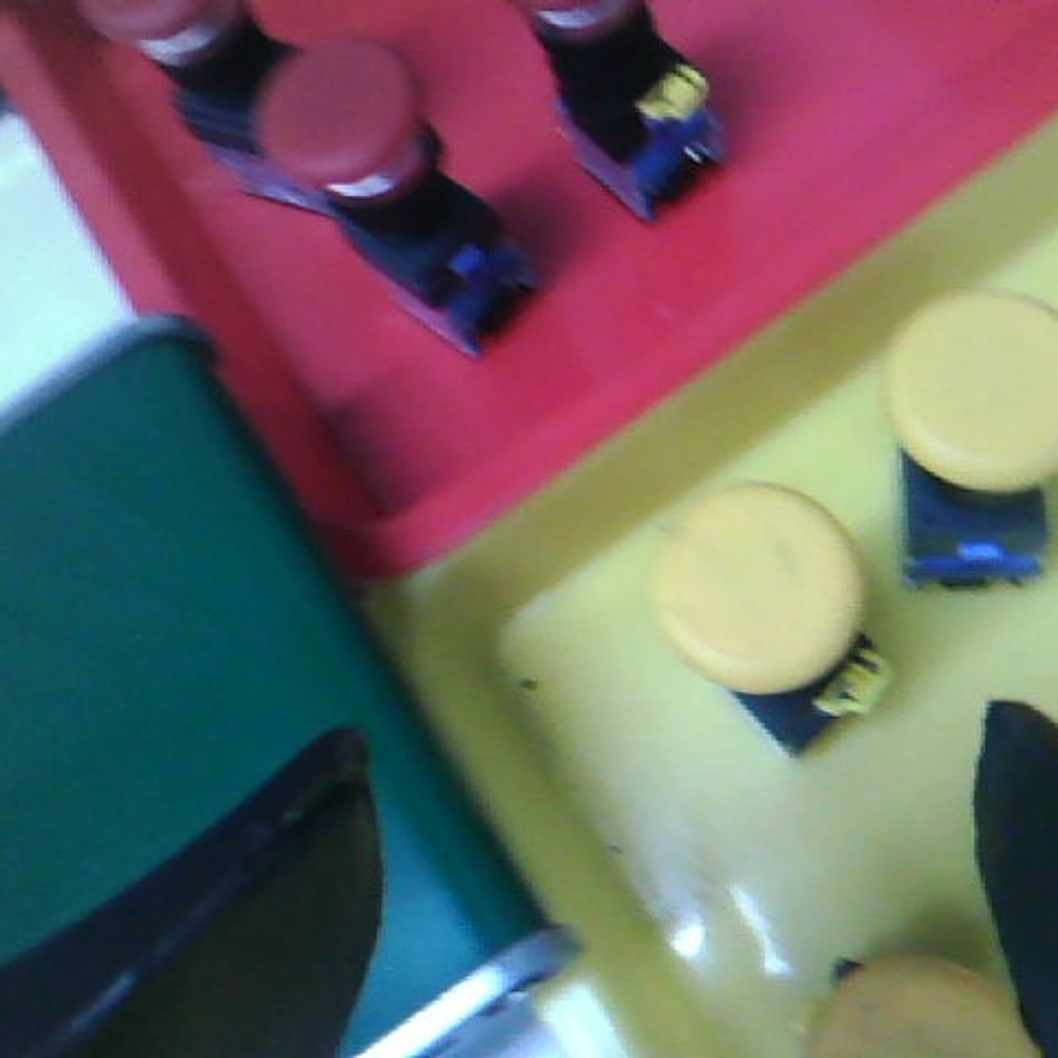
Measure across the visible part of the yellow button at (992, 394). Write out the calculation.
Physical size: about 3.7 cm
Edge pixels: (992, 294), (992, 490)
Apparent size = 490 - 294 = 196 px
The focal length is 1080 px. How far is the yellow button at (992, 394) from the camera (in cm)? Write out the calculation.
Distance from the camera = focal length * physical size / apparent size = 1080 * 3.7 / 196 = 20.4 cm
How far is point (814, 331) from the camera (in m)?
0.268
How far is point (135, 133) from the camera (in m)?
0.346
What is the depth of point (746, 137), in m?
0.313
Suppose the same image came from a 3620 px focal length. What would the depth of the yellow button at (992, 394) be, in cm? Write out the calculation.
Distance from the camera = focal length * physical size / apparent size = 3620 * 3.7 / 196 = 68.3 cm
